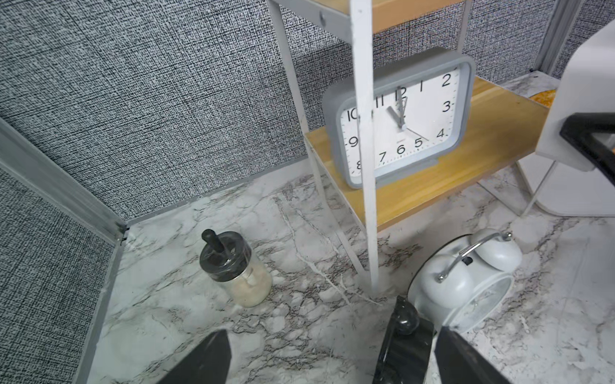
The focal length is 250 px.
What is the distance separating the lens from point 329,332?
332 mm

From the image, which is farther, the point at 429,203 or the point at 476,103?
the point at 476,103

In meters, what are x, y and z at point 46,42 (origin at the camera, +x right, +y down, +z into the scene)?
(-0.403, -0.217, 0.432)

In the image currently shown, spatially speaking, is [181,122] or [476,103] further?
[181,122]

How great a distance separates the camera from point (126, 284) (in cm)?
47.1

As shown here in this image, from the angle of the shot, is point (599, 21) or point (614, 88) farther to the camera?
point (599, 21)

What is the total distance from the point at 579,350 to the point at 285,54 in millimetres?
476

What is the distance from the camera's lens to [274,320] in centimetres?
36.0

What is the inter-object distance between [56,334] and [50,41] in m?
0.436

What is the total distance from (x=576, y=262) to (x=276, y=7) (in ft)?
1.620

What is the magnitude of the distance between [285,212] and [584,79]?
0.428m

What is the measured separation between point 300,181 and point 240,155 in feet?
0.566

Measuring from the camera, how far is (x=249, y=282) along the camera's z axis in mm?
344

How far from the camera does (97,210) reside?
0.582 m

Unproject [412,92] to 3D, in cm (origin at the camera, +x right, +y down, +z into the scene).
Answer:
(10.0, -8.8, 22.9)

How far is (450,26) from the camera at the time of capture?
1.824 ft

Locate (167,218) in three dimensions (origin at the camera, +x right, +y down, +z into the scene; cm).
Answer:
(-30.7, 5.6, 57.3)

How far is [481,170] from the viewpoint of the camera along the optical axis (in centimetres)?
25.8

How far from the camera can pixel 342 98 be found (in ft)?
0.726

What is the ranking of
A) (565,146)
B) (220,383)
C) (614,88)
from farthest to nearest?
(565,146) > (614,88) > (220,383)

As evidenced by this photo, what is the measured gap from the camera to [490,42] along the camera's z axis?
59.4cm

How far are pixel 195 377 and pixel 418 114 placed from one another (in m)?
0.255

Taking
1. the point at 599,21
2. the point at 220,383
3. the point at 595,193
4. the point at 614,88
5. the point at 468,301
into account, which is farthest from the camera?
the point at 599,21
